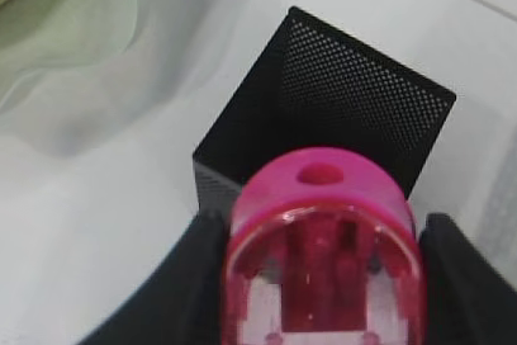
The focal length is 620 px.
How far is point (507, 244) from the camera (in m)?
0.323
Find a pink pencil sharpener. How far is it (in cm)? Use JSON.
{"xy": [325, 279], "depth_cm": 10.1}
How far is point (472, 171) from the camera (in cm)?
33.7
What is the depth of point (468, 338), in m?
0.079
